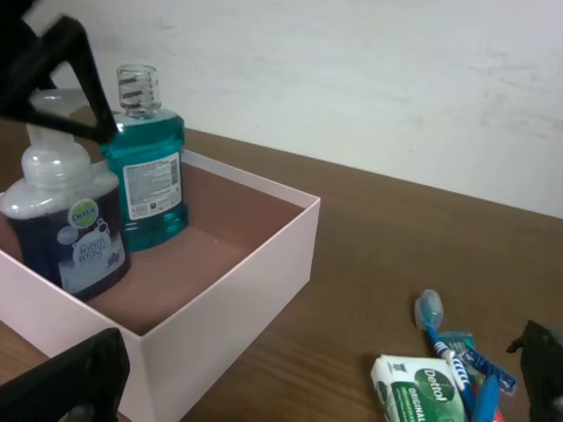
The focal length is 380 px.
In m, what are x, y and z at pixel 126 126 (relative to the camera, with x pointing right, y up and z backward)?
(-0.129, 0.071, -0.326)

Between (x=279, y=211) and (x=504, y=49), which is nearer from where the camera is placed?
(x=279, y=211)

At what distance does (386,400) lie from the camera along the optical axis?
0.24m

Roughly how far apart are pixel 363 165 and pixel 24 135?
1.809ft

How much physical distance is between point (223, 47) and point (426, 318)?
20.66 inches

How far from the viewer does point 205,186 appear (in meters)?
0.40

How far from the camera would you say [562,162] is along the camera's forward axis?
0.50 metres

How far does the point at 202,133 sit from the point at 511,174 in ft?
1.73

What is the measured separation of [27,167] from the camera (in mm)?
270

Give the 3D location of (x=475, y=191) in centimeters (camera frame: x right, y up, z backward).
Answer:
(30.1, 3.0, -56.6)

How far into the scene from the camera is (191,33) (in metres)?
0.64

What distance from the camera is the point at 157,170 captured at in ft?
1.19

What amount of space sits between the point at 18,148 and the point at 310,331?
534mm

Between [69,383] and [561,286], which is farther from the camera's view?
[561,286]

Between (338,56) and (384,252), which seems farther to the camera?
(338,56)

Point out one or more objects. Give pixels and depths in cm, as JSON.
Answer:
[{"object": "teal mouthwash bottle", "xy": [149, 170], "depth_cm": 35.5}, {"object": "dark blue bottle", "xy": [67, 235], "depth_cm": 28.2}]

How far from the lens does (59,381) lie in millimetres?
71

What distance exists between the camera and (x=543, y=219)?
0.53 meters
